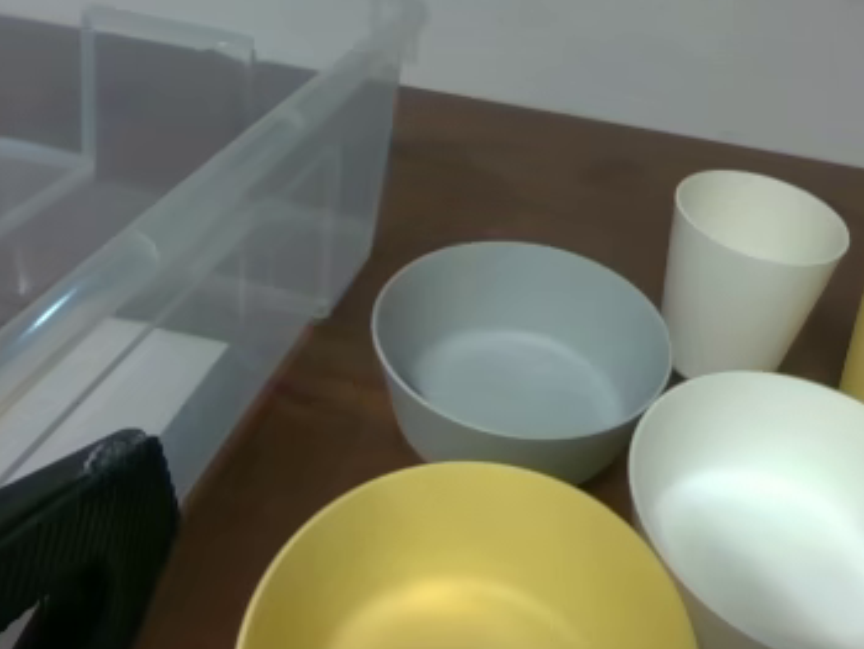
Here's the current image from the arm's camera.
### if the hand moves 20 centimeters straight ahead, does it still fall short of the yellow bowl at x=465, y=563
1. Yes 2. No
2.

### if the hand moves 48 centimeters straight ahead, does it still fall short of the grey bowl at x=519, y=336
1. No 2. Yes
1.

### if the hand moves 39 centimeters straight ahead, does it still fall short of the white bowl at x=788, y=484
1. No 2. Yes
1.

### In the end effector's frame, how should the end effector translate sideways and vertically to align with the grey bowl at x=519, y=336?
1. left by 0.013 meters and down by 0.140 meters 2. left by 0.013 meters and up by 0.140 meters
1.

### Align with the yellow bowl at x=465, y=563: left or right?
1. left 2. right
1.

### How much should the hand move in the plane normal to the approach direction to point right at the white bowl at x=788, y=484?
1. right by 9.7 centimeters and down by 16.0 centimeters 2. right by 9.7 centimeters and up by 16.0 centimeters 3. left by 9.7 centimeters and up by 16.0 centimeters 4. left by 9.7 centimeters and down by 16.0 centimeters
1.

